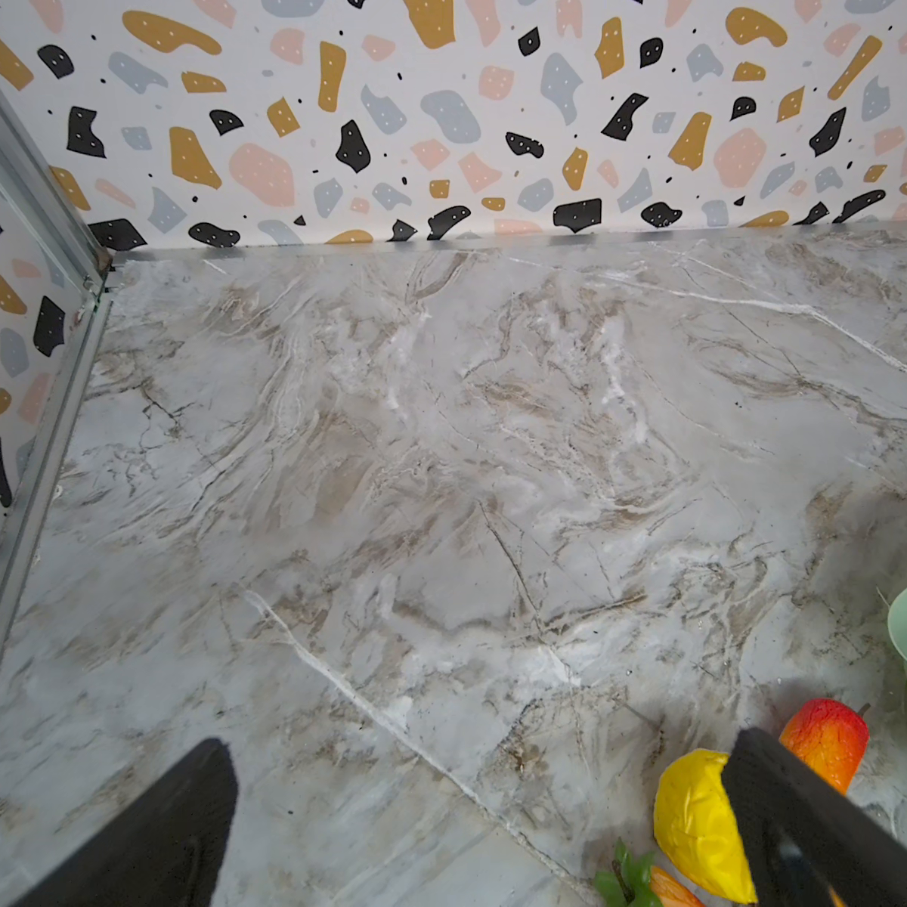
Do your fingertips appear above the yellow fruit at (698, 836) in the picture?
Yes.
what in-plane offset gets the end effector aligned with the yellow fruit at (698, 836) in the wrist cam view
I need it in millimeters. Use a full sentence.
The end effector points straight at the yellow fruit at (698, 836) after shifting 110 millimetres right and 175 millimetres down.
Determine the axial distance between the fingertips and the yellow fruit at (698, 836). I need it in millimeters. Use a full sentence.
Along the gripper's pointing direction, the yellow fruit at (698, 836) lies ahead of the fingertips by 88 millimetres.
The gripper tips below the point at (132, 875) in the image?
No.
